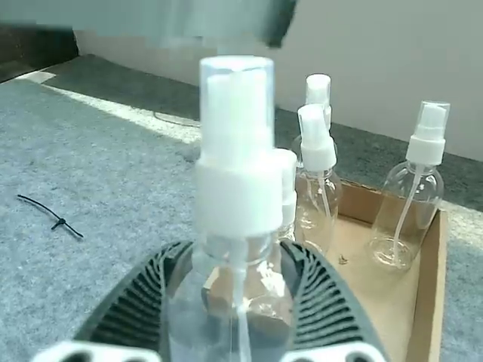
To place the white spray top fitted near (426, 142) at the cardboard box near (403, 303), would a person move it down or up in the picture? Down.
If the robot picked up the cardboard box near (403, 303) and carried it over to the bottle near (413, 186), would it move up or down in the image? Up.
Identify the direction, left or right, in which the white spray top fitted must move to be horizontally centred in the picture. Left.
